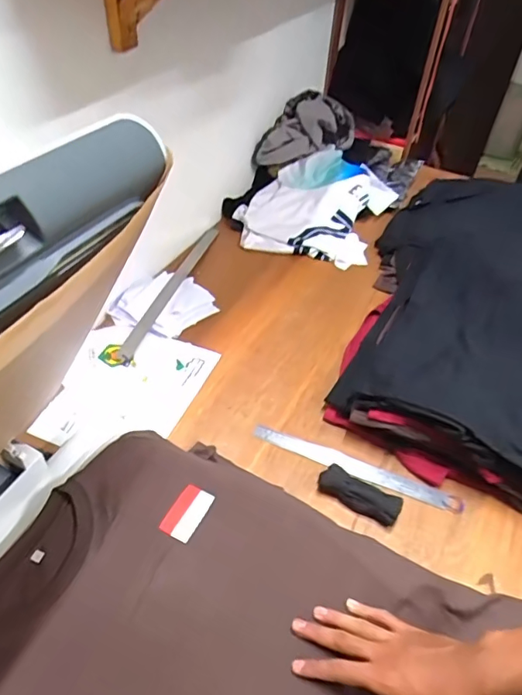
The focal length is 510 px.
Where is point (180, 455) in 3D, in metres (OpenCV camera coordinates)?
(-0.109, 0.147, 0.690)

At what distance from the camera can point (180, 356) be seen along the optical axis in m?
0.963

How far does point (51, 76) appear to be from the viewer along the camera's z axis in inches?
39.53

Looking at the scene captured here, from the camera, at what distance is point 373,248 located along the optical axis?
1.272m

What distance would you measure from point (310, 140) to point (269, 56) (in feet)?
0.742

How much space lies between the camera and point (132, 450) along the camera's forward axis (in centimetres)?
67.2

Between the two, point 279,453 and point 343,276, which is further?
point 343,276

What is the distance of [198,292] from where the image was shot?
1.070m

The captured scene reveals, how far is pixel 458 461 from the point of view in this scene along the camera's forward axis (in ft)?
2.569

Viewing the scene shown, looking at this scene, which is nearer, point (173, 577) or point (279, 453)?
point (173, 577)

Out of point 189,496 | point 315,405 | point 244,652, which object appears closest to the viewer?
point 244,652

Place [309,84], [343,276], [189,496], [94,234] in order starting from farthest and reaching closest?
[309,84] → [343,276] → [189,496] → [94,234]

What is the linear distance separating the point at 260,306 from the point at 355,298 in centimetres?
22.3

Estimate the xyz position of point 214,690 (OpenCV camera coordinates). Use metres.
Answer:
(-0.049, 0.359, 0.531)

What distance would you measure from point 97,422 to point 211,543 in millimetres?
323

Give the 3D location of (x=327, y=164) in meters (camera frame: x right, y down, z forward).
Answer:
(0.178, -0.493, 1.366)

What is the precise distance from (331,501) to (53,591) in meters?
0.400

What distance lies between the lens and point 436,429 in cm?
77.3

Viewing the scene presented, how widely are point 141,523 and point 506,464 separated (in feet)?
1.719

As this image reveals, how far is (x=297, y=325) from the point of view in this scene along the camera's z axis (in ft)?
3.445

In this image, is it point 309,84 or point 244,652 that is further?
point 309,84

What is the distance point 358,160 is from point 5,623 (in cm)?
130.1

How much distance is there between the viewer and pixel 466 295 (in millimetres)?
1035
